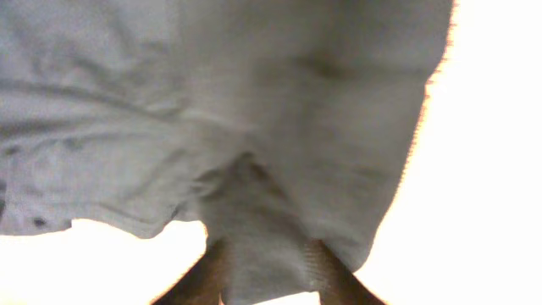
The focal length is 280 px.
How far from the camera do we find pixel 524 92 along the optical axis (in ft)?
0.51

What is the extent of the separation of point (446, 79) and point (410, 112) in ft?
0.09

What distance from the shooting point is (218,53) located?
0.15m

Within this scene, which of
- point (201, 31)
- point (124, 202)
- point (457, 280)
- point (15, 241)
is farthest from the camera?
point (15, 241)

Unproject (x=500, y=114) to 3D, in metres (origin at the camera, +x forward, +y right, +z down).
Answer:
(0.164, 0.140, -0.022)

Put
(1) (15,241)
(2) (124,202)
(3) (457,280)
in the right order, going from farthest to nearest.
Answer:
1. (1) (15,241)
2. (3) (457,280)
3. (2) (124,202)

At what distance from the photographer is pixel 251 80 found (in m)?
0.16

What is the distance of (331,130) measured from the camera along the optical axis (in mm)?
168

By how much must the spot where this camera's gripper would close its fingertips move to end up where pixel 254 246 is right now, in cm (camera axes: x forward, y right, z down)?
(10.7, -1.0, 3.5)

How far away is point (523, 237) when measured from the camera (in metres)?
0.20

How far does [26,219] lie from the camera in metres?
0.24

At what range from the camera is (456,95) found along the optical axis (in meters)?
0.16

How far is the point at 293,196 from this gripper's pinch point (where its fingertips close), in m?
0.10

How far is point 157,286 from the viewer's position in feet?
0.99

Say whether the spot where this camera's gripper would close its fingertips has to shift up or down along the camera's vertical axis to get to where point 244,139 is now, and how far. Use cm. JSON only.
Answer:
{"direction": "up", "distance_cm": 4.2}

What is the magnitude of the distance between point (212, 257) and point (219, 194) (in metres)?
0.10

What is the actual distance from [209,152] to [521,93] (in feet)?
0.62

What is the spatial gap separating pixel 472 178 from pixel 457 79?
7.3 centimetres

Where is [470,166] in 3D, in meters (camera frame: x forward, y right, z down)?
(0.182, 0.135, 0.010)

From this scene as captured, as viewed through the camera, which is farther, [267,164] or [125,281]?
[125,281]

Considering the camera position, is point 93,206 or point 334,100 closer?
point 334,100

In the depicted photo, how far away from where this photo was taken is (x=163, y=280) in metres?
0.29

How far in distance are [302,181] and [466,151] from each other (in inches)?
4.26

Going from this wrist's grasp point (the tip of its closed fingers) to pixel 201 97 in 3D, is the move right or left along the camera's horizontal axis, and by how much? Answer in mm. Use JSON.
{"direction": "left", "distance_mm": 40}

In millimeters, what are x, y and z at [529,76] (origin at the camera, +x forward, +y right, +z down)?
(152, 146, -42)

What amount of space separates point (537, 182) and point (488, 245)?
0.06 meters
